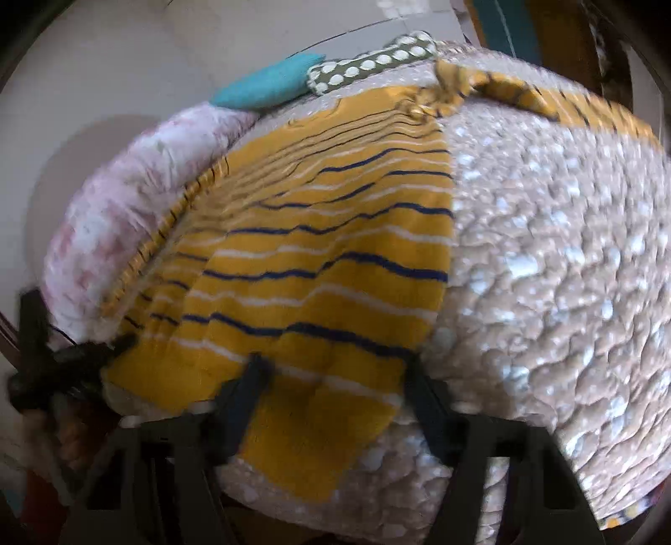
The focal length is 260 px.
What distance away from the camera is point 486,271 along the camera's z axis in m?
0.100

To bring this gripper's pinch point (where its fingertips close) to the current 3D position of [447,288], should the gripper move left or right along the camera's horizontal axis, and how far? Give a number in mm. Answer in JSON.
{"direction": "right", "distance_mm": 49}

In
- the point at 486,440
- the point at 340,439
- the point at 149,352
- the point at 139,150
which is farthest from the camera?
the point at 139,150

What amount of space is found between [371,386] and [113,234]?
74.4cm

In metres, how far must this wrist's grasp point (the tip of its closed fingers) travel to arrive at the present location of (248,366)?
0.048

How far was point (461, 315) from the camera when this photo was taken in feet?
0.305

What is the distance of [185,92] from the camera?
1.321 meters

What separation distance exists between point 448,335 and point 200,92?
2.389m

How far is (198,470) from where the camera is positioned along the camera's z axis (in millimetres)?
45

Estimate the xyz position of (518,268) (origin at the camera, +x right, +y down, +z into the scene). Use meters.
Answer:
(0.083, -0.009, 0.093)

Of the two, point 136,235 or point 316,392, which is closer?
point 316,392

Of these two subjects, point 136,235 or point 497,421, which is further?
point 136,235

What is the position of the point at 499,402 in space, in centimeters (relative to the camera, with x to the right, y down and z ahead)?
(5.7, 3.8, 6.8)

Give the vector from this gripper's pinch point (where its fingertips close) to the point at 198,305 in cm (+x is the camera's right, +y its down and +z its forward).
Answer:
(-9.0, -2.5, 2.7)

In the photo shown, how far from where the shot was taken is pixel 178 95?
1.278 meters

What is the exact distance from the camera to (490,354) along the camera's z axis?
0.079m

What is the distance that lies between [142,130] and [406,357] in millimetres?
1958

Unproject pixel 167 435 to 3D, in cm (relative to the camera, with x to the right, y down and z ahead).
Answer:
(-4.9, 4.4, 5.6)

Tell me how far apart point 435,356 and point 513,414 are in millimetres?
39

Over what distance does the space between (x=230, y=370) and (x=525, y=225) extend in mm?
173

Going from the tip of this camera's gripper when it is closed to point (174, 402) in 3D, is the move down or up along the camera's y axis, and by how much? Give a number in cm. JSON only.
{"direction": "down", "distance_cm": 3.0}

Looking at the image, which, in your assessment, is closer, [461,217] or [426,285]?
[426,285]

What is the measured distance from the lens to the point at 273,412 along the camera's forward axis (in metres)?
0.100

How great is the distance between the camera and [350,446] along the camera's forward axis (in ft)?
0.274

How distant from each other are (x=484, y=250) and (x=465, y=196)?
5.3cm

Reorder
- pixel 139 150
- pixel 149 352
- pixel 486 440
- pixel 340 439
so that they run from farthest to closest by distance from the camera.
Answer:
pixel 139 150 > pixel 149 352 > pixel 340 439 > pixel 486 440

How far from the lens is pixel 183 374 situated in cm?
13.0
